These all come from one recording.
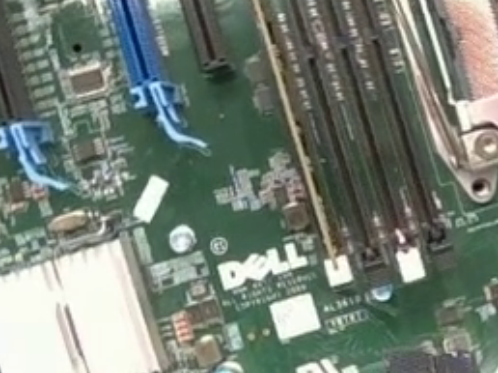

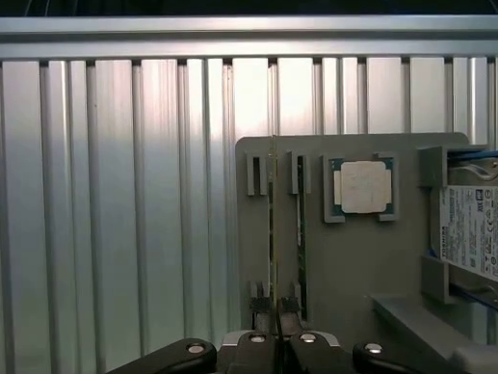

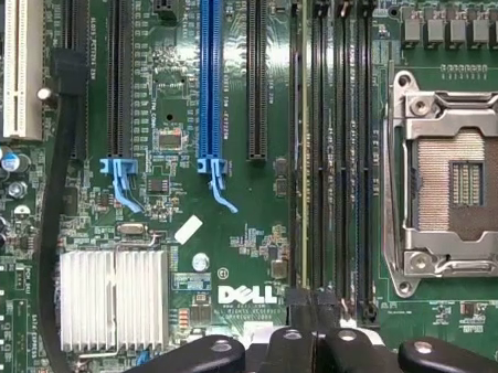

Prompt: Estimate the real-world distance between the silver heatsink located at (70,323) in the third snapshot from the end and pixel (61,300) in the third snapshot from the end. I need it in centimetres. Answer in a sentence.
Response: The distance of the silver heatsink located at (70,323) in the third snapshot from the end from pixel (61,300) in the third snapshot from the end is about 0.7 cm.

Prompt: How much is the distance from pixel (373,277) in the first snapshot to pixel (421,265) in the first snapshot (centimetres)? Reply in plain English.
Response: Straight-line distance, pixel (373,277) in the first snapshot to pixel (421,265) in the first snapshot: 1.5 cm.

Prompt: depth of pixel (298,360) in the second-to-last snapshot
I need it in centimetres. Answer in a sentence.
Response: Pixel (298,360) in the second-to-last snapshot is at a depth of 9.5 cm.

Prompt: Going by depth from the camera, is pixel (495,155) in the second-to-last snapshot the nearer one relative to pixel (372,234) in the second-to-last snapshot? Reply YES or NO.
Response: YES

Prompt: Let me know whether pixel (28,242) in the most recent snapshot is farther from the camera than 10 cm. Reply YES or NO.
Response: YES

